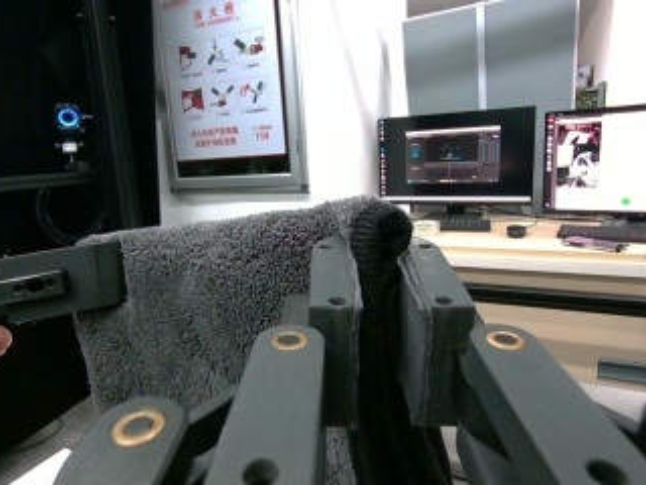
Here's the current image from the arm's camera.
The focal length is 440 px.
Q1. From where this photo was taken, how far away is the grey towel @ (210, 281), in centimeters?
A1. 15.1

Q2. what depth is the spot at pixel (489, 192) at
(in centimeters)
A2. 168.2

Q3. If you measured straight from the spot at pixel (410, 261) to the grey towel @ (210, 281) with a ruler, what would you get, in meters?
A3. 0.081

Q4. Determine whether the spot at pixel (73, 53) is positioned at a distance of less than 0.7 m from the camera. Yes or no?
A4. No.

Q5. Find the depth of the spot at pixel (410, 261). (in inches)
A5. 3.7

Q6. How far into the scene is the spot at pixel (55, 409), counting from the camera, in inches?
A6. 64.6

